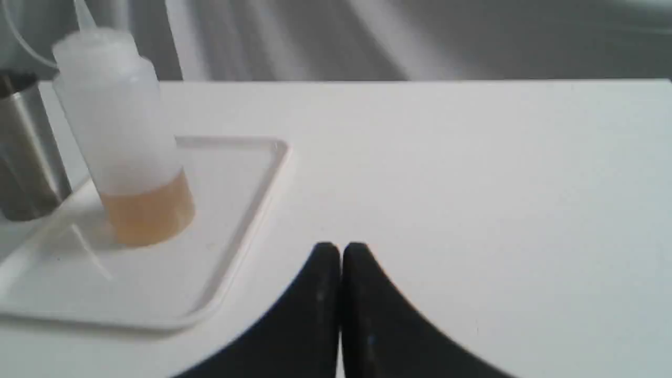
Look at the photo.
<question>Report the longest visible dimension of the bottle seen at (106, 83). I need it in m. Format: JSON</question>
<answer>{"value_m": 0.172}</answer>
